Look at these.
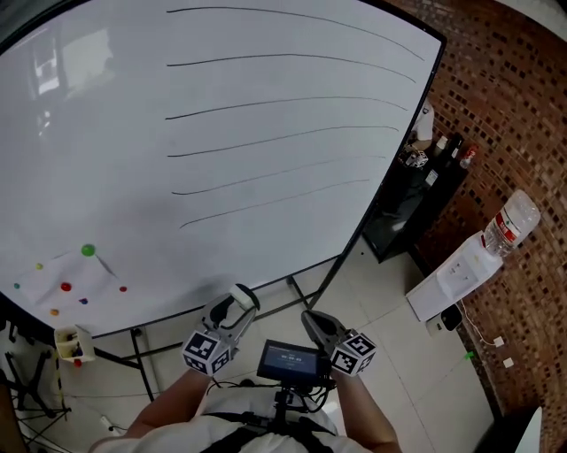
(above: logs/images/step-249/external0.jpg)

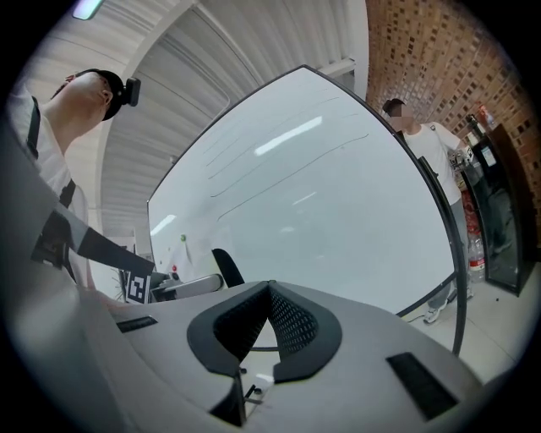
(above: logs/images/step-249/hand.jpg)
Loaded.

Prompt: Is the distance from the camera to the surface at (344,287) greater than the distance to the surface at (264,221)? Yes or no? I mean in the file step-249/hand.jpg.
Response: No

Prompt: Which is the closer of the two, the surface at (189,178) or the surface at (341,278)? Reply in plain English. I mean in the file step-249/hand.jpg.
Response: Closer: the surface at (341,278)

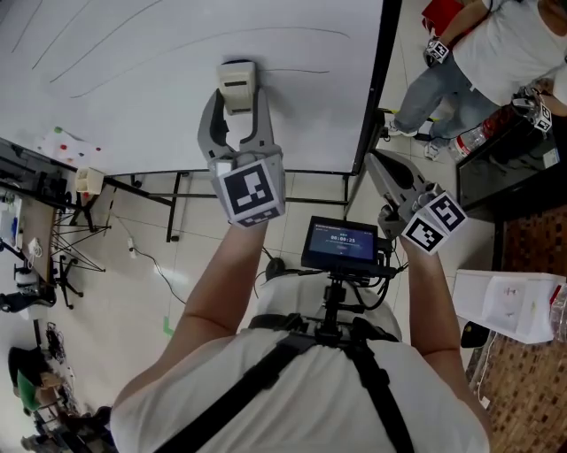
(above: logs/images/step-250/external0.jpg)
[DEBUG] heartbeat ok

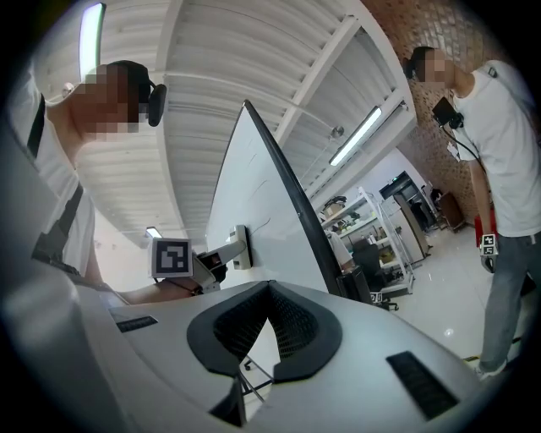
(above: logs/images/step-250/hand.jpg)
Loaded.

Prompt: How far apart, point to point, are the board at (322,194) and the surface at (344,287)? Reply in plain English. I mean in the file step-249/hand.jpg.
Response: Close to 24.6 centimetres.

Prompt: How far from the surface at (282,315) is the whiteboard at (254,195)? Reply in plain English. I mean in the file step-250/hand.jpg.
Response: It comes to 29.7 centimetres.

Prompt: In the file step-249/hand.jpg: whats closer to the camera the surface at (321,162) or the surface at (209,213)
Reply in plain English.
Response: Pretty sure it's the surface at (321,162).

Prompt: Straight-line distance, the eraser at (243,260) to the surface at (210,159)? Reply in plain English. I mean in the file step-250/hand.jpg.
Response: Estimated: 230.8 centimetres.

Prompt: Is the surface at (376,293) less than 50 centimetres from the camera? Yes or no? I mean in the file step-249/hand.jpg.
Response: Yes

